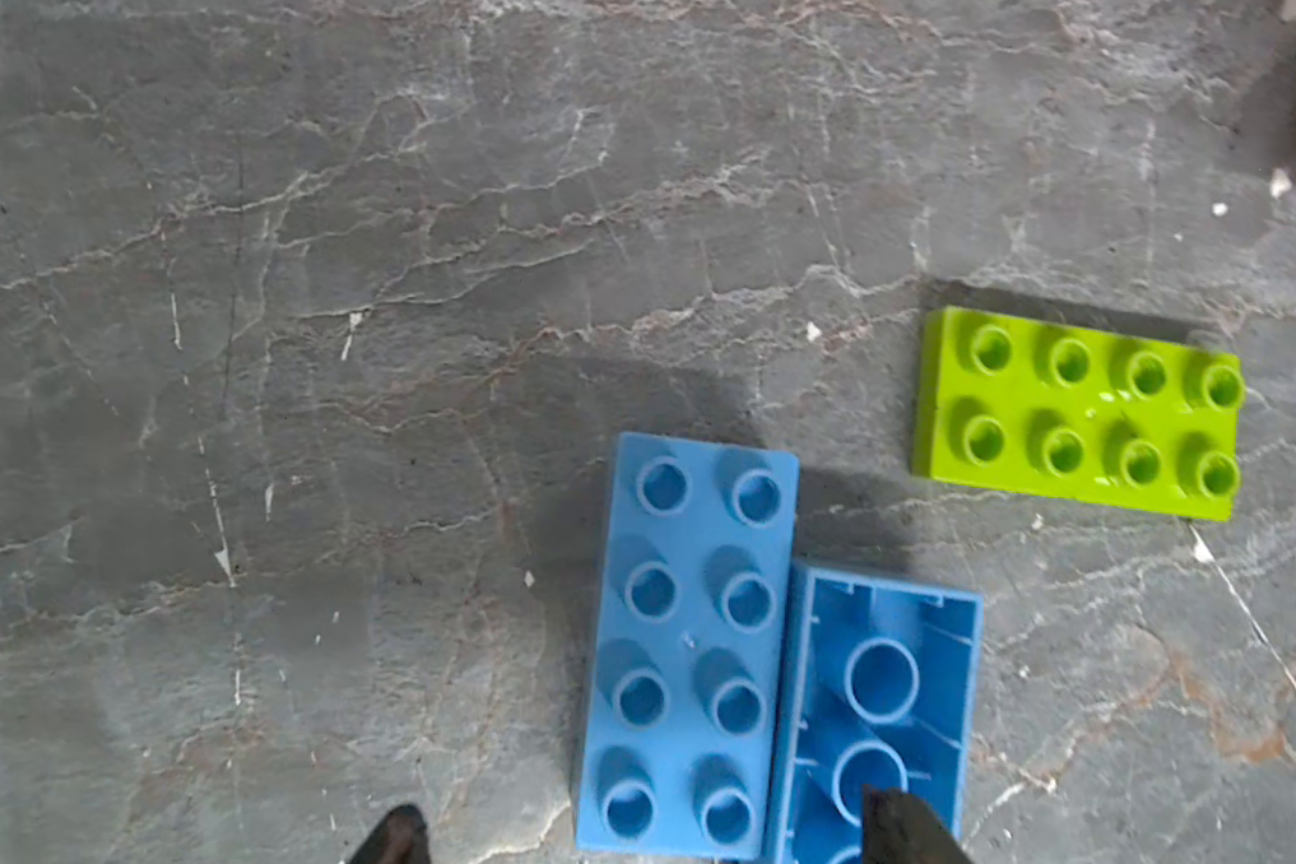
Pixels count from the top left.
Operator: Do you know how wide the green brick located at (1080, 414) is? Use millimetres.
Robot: around 32 millimetres
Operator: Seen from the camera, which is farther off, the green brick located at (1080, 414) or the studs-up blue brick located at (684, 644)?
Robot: the green brick
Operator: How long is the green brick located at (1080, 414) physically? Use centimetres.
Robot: around 6.6 centimetres
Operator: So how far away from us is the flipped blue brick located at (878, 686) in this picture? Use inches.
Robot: around 5.9 inches
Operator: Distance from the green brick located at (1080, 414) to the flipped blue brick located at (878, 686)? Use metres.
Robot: around 0.064 metres
